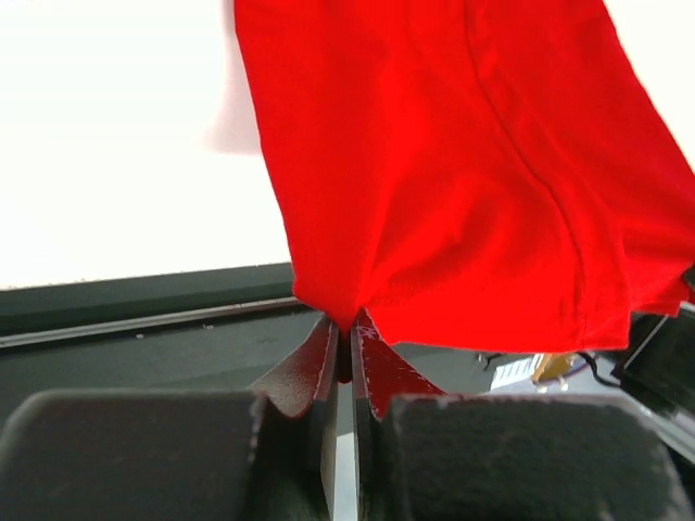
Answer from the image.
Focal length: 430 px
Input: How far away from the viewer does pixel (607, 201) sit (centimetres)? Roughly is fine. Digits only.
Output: 23
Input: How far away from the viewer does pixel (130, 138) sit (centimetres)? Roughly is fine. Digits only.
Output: 21
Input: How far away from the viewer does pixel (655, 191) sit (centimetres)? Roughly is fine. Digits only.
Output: 23
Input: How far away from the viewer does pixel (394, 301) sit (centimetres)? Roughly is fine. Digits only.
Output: 18
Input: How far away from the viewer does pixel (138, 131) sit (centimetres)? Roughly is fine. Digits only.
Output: 21
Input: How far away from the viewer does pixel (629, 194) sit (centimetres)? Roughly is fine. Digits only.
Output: 23
